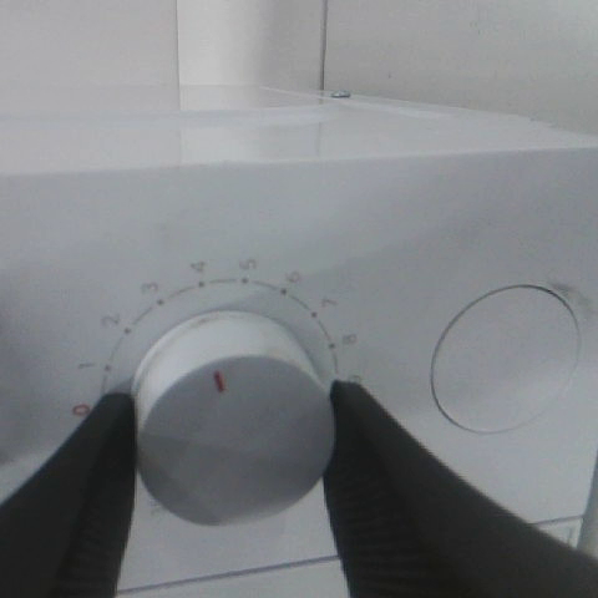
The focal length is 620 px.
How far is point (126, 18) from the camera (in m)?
0.684
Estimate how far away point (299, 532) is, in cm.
13.8
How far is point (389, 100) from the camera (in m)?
0.275
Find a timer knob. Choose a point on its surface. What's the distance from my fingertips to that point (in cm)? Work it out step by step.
Where the fingertips would meet: pixel (220, 438), depth ~ 12.0 cm
Timer knob: pixel (232, 436), depth ~ 10.7 cm
Forward = object depth - fingertip depth = 10.7 - 12.0 = -1.3 cm
Right of the fingertips ~ 0.2 cm
Down from the fingertips ~ -0.4 cm
Total distance = sqrt(forward**2 + right**2 + down**2) = sqrt((-1.3)**2 + 0.2**2 + (-0.4)**2) = 1.4 cm
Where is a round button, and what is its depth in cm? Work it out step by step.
Location: (506, 359)
Edges: (446, 417), (564, 299)
Apparent size = sqrt((564 - 446)**2 + (417 - 299)**2) = 167 px
True size ~ 3.5 cm
Depth = focal length * true size / apparent size = 620 * 3.5 / 167 = 13.0 cm
